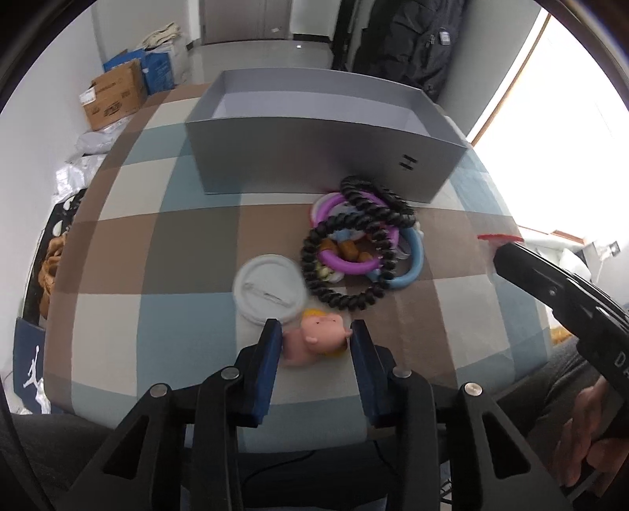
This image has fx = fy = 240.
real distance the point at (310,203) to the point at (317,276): 0.060 m
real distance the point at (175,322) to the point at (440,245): 0.186 m
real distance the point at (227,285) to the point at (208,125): 0.093 m
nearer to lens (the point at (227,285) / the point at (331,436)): the point at (331,436)
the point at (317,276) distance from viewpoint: 0.133 m
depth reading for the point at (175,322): 0.119 m
